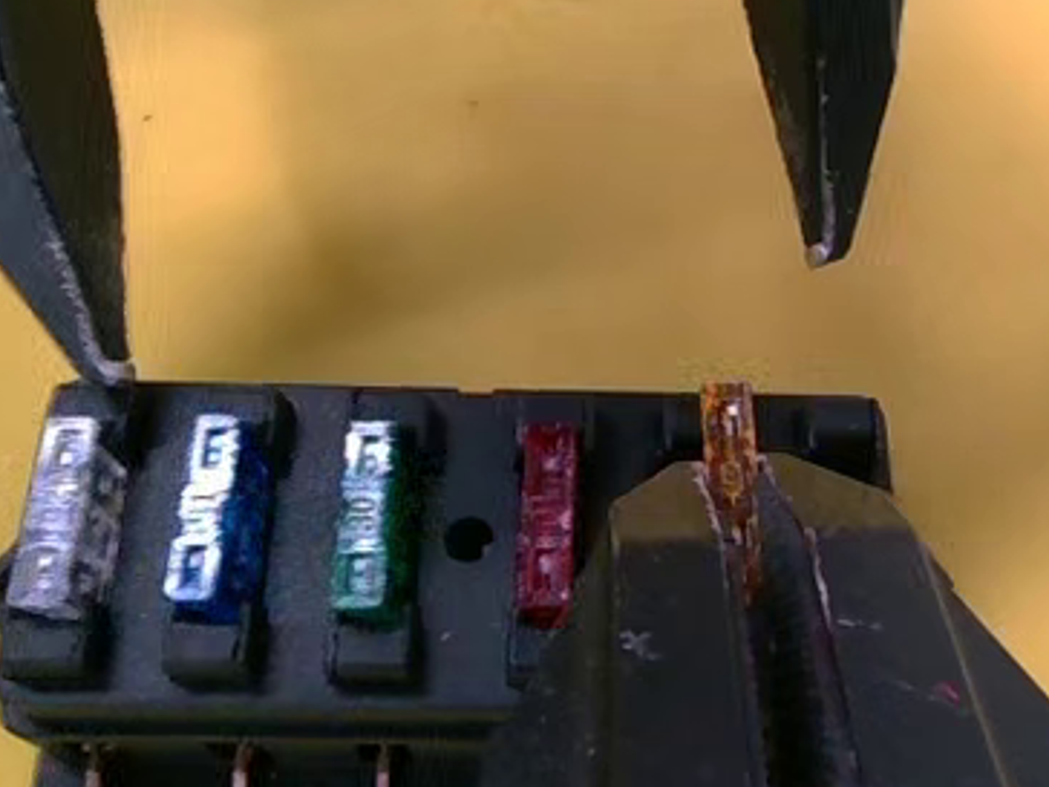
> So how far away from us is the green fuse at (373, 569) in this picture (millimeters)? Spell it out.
one hundred seventeen millimetres
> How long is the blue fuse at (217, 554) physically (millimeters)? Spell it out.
twenty-two millimetres
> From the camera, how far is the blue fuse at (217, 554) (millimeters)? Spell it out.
one hundred eighteen millimetres
